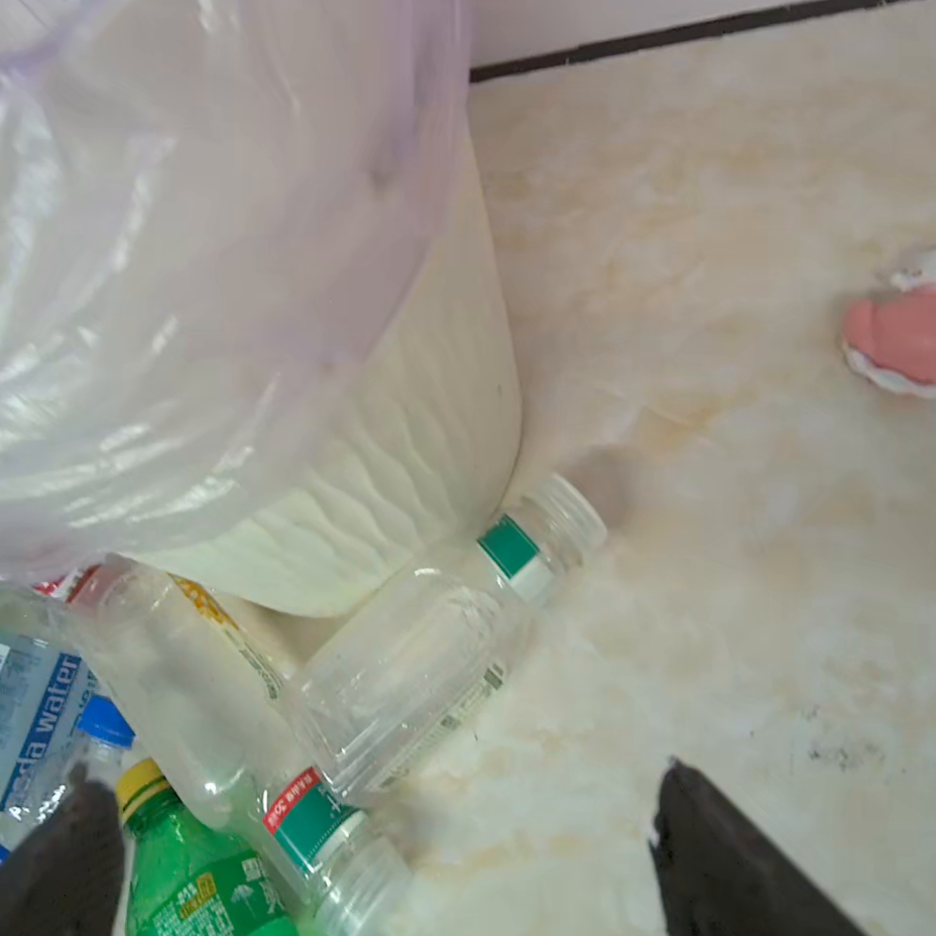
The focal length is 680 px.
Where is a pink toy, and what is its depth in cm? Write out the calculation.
Position in the image: (914, 345)
Edges: (919, 395), (926, 252)
Apparent size = sqrt((926 - 919)^2 + (395 - 252)^2) = 143 px
Actual size ≈ 6.5 cm
Distance = focal length * actual size / apparent size = 680 * 6.5 / 143 = 30.9 cm
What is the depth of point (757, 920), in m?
0.076
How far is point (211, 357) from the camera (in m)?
0.152
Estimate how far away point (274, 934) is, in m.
0.288
